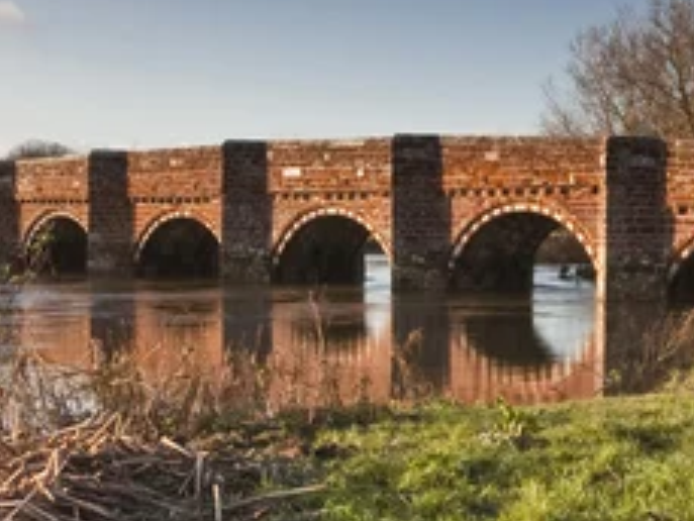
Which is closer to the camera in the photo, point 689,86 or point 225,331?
point 225,331

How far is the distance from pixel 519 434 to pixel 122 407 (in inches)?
93.3

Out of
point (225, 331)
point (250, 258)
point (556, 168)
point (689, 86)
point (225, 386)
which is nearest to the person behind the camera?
point (225, 386)

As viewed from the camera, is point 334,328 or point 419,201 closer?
point 334,328

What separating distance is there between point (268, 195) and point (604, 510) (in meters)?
27.1

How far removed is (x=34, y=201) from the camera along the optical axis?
1580 inches

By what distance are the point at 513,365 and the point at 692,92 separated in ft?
77.0

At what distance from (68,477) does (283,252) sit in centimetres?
2649

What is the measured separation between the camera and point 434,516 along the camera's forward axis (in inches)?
212

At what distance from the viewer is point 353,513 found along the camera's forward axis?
541 centimetres

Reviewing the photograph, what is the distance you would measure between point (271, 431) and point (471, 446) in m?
1.48

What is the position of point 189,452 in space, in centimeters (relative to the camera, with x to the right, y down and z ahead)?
(-76, 93, 632)

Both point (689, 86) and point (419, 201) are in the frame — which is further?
point (689, 86)

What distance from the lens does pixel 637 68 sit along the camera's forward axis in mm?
38747

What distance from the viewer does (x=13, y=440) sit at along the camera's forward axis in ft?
19.5

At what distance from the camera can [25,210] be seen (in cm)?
4082

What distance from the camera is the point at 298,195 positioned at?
103 ft

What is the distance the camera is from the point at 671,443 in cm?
658

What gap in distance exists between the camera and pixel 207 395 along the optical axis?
8.84m

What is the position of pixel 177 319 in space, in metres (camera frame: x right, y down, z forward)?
(-3.00, 1.08, 23.63)

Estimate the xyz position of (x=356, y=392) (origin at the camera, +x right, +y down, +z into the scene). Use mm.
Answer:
(74, 1061, 10425)

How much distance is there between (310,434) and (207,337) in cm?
1306

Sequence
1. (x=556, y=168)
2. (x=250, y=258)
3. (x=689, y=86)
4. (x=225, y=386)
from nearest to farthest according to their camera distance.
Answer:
(x=225, y=386) < (x=556, y=168) < (x=250, y=258) < (x=689, y=86)
